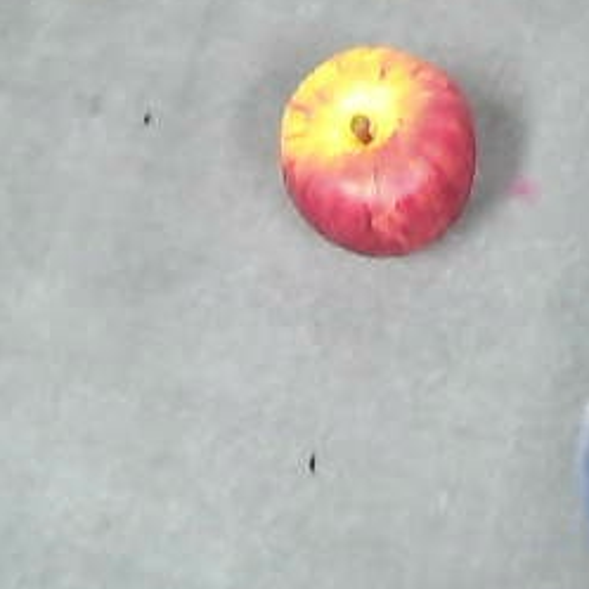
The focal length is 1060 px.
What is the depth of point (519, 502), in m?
0.363
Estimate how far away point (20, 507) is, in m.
0.394
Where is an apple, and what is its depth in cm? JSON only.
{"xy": [379, 147], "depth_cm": 36.2}
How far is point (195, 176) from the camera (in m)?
0.440
